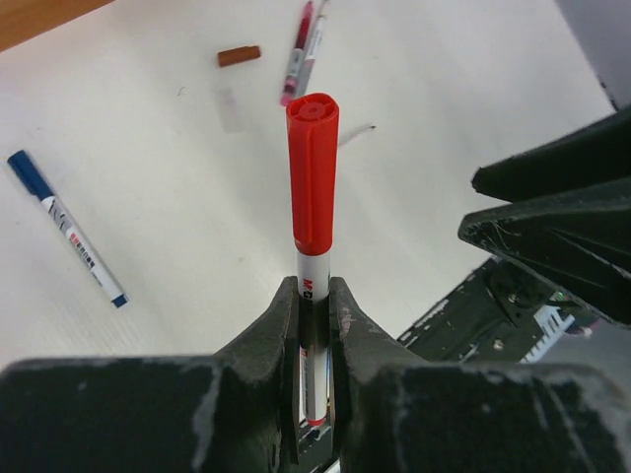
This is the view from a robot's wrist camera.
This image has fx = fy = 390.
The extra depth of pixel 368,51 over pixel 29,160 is 12 centimetres.
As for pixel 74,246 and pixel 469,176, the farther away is pixel 469,176.
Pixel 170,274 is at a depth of 32 centimetres.
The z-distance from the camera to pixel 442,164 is 42 centimetres.
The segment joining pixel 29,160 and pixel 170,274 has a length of 13 centimetres.
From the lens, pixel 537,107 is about 48 centimetres away.
